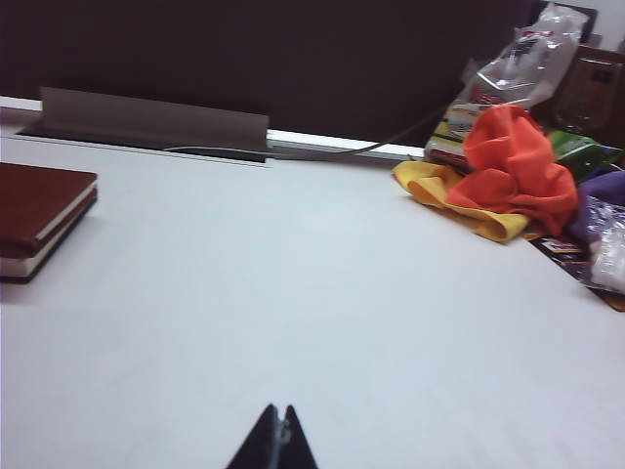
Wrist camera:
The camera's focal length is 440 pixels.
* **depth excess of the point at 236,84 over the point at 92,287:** 0.378 meters.
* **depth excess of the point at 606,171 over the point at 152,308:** 0.285 meters.
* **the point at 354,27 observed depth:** 0.726 meters.
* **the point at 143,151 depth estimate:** 0.684 meters.
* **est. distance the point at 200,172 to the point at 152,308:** 0.320 meters.
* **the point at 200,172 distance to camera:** 0.645 meters.
